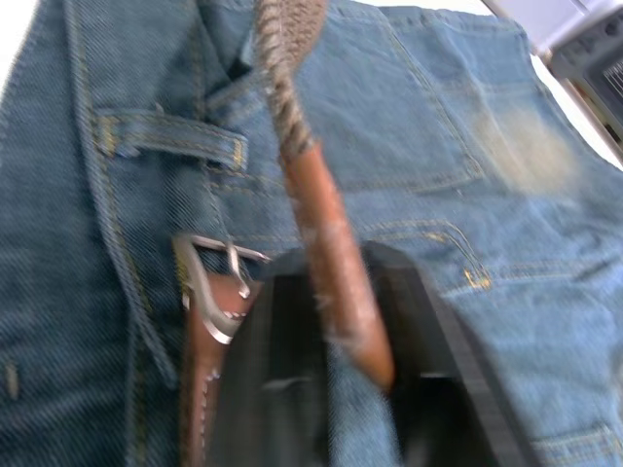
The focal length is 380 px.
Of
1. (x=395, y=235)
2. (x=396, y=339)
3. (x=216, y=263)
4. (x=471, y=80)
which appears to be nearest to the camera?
(x=396, y=339)

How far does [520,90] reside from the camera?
40.0 cm

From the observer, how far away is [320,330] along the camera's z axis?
65 mm

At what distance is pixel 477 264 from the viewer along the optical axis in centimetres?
20.2

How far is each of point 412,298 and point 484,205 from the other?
0.182 meters

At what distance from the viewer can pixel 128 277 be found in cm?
11.6

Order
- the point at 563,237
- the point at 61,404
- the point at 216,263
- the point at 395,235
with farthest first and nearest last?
the point at 563,237, the point at 395,235, the point at 216,263, the point at 61,404

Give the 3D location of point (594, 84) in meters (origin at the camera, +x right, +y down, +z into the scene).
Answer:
(0.378, -0.195, 0.500)

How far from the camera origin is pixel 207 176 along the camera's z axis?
15.2cm

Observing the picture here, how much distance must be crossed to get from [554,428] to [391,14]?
323 mm

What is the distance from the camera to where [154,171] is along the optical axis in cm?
13.7

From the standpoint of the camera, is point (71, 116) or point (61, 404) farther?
point (71, 116)

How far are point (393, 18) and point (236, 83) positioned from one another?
21.7 centimetres

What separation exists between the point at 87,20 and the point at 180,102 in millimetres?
47

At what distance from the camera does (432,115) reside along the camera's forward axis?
0.279m

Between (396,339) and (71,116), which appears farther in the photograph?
(71,116)

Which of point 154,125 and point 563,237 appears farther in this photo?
point 563,237

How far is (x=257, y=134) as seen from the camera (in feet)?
0.573

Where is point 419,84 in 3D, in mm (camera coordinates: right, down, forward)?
(83, -113, 292)

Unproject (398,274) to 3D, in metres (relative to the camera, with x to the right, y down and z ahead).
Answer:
(0.017, 0.008, 0.073)

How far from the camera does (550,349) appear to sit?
8.02 inches

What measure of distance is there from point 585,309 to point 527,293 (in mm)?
56
